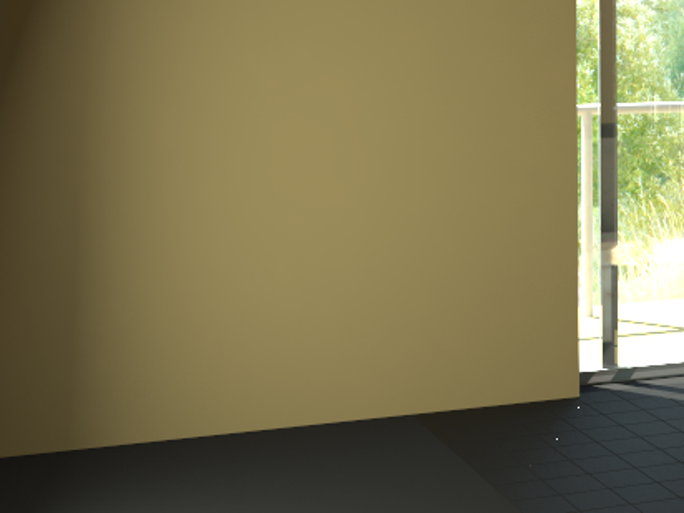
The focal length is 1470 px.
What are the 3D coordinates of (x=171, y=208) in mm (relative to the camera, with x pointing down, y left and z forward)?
(-159, 547, 4916)

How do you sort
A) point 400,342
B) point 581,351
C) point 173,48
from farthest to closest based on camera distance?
point 581,351 → point 400,342 → point 173,48

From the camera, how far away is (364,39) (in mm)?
4977

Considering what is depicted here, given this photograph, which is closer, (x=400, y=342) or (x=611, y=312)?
(x=400, y=342)

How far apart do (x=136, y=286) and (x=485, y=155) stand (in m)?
1.26

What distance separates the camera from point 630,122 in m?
5.42

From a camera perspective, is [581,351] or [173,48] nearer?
[173,48]

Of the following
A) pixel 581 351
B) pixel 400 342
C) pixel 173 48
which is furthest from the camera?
pixel 581 351

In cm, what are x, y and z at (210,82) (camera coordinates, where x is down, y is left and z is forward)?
(-57, 43, 489)

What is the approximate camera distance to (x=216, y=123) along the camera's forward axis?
4.91 meters

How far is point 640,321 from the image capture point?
554 cm

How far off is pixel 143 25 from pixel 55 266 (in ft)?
2.68

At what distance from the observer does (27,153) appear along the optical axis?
479cm

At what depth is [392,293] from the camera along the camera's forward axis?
5.13 metres

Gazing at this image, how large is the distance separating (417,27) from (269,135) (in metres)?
0.62

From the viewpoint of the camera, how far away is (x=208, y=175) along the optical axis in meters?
4.93

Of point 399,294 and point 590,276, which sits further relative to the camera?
point 590,276

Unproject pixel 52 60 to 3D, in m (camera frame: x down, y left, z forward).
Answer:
(-0.62, 0.90, 4.77)

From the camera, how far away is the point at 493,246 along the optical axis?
17.0ft

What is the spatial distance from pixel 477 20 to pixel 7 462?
2108mm

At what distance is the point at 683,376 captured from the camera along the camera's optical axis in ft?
18.4

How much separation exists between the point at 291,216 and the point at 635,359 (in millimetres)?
1494

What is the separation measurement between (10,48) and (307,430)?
1.57 metres
